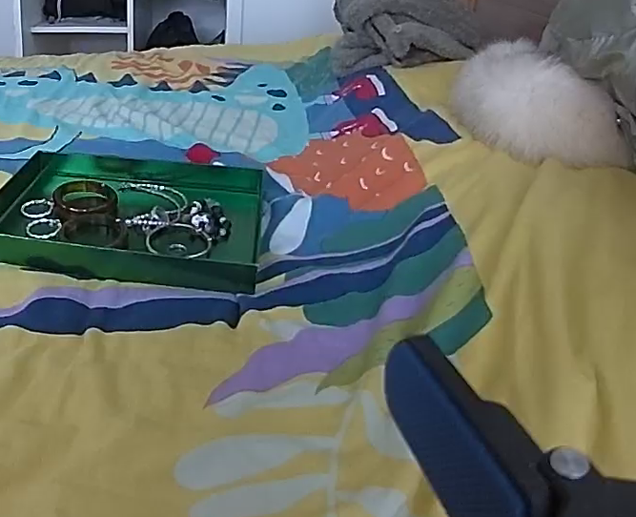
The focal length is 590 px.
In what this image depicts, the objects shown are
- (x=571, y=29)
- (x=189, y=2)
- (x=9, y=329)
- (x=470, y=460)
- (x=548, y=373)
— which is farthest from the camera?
(x=189, y=2)

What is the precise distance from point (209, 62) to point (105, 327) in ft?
3.202

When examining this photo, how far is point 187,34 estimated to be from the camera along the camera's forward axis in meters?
1.923

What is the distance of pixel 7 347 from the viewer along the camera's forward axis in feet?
1.413

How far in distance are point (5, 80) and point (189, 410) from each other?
3.163 feet

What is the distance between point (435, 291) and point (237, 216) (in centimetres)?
27.1

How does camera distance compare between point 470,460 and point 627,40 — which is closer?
point 470,460

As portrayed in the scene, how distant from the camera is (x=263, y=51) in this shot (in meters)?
1.441

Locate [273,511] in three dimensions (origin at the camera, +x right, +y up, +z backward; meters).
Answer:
(-0.019, -0.160, -0.347)

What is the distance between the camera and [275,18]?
5.721 feet

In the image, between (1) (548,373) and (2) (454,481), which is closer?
(2) (454,481)

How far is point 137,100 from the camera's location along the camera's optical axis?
978 mm

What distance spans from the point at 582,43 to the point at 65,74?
1018 millimetres

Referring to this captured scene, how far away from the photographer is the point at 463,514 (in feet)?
0.300

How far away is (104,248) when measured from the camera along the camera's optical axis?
52.6 centimetres

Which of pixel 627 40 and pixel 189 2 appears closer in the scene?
pixel 627 40

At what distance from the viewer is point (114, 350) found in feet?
1.508

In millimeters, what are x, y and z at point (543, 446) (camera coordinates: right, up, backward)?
(145, -116, -330)

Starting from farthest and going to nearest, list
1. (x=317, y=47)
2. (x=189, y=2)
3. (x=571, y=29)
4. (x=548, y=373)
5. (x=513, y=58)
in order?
(x=189, y=2) > (x=317, y=47) > (x=513, y=58) > (x=571, y=29) > (x=548, y=373)

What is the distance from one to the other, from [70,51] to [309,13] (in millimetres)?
907

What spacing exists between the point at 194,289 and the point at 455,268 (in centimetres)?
24.2

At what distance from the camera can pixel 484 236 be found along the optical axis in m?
0.527

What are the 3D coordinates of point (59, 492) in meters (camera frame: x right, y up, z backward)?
(-0.154, -0.158, -0.332)
